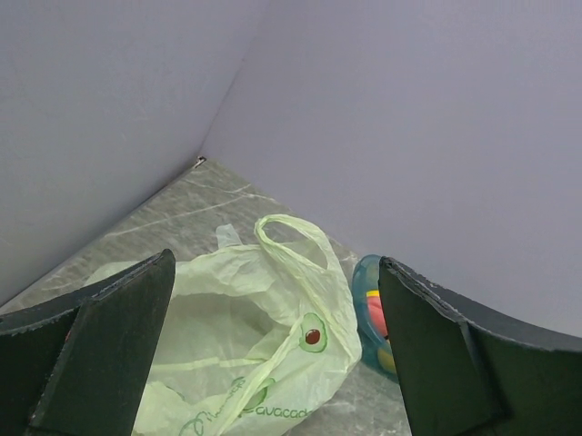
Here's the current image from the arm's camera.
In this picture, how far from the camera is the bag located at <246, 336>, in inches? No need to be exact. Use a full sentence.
Looking through the camera, the bag located at <246, 336> is about 21in away.
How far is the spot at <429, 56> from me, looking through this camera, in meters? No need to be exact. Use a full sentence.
The estimated depth of the spot at <429, 56> from the camera is 0.64m.
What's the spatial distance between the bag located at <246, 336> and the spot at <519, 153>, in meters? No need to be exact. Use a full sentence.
A straight line from the bag located at <246, 336> to the spot at <519, 153> would be 0.61m long.
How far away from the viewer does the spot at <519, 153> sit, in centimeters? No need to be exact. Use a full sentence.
The spot at <519, 153> sits 68cm from the camera.
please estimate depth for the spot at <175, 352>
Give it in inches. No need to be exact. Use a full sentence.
The spot at <175, 352> sits 18in from the camera.
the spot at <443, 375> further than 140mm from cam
nope
